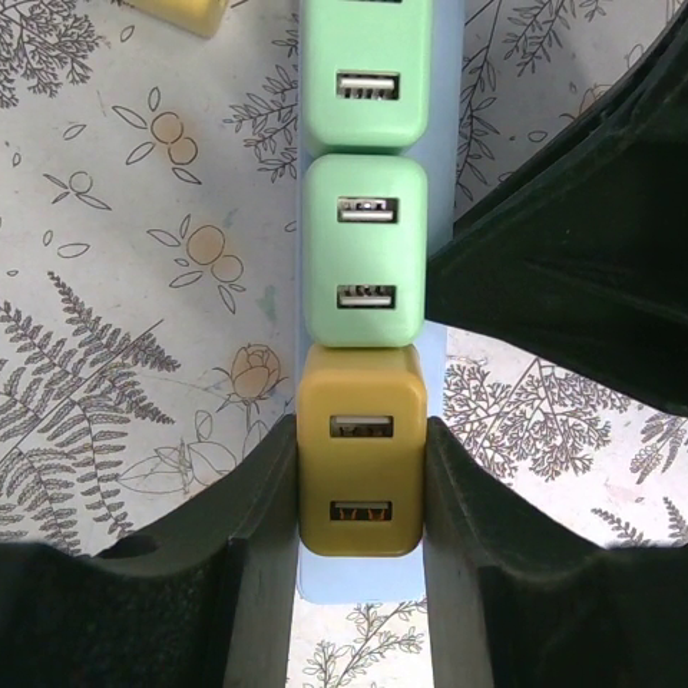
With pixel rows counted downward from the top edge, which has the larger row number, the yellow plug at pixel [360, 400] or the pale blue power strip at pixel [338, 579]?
The pale blue power strip.
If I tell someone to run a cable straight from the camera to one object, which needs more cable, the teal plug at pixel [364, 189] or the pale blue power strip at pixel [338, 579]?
The pale blue power strip.
